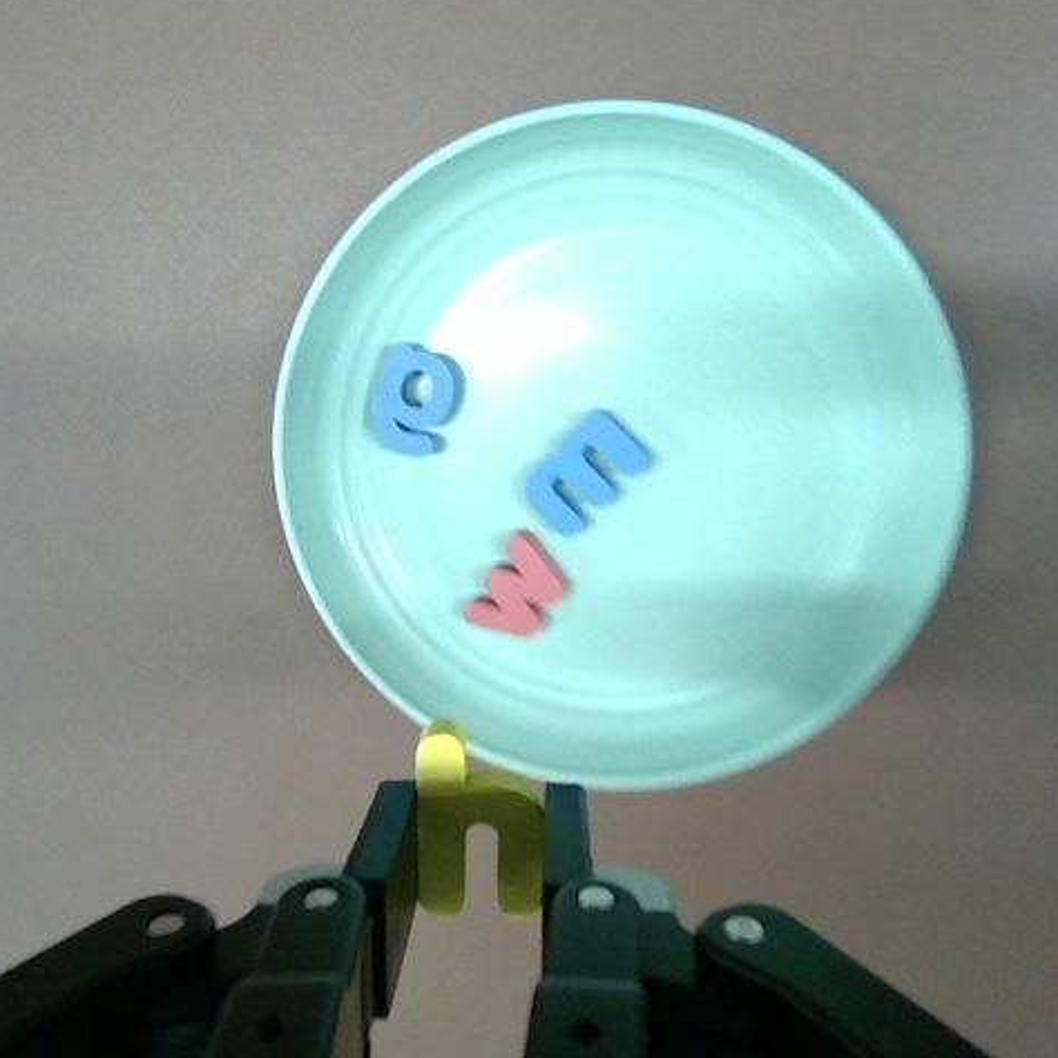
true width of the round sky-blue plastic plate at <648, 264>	19.8 cm
